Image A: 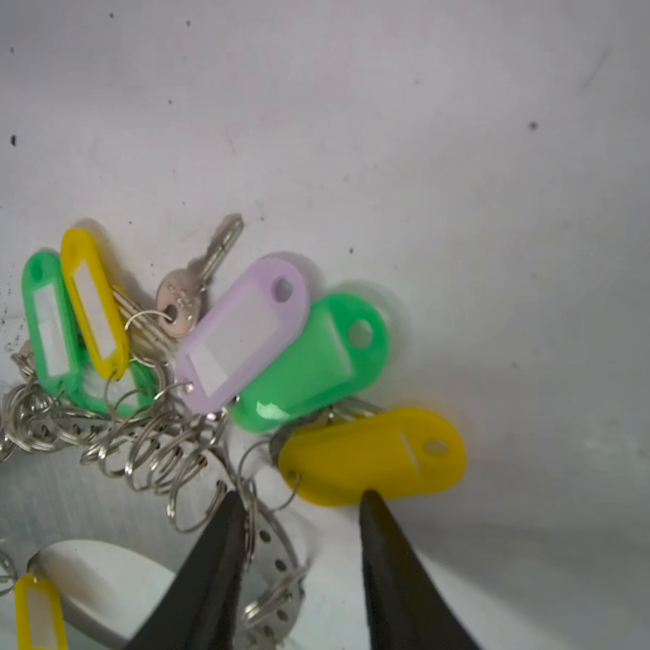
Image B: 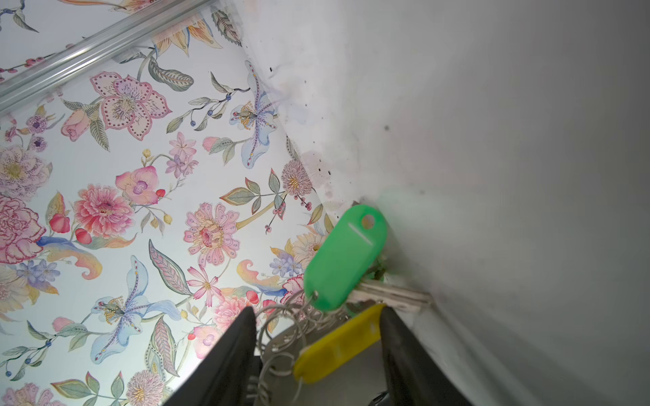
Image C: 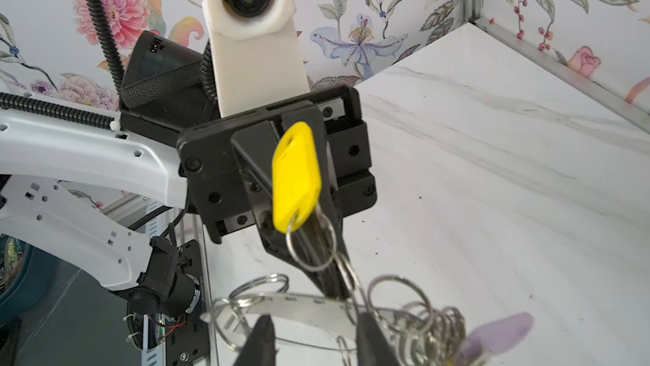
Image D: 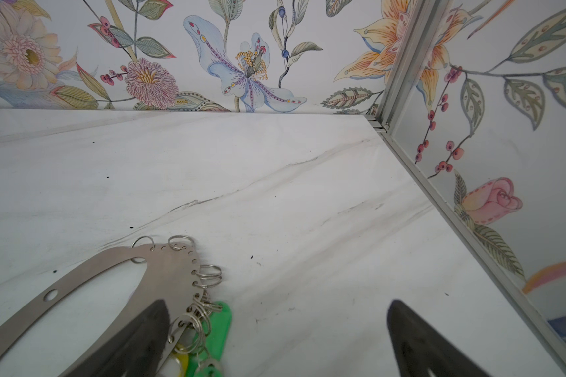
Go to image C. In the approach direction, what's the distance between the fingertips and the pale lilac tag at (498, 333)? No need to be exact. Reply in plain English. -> The approach depth from the fingertips to the pale lilac tag at (498, 333) is about 193 millimeters.
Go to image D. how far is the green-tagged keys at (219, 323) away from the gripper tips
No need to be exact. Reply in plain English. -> From the end effector fingertips to the green-tagged keys at (219, 323) it is 93 millimeters.
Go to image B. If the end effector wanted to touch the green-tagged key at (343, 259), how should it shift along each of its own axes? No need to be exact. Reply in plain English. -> Relative to the jaws and in their own frame, the green-tagged key at (343, 259) is 12 millimeters right, 20 millimeters up and 13 millimeters forward.
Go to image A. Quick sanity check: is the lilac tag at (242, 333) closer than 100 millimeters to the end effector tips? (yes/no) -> yes
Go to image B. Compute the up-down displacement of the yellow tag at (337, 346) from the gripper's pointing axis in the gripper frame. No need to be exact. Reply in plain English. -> The TCP, moving up or down in the tool frame to center on the yellow tag at (337, 346), needs to go 7 millimeters down.
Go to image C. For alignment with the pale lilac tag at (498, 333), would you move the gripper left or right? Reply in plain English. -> The lateral correction needed for the pale lilac tag at (498, 333) is to the right.
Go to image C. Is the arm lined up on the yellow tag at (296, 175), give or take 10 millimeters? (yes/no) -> no
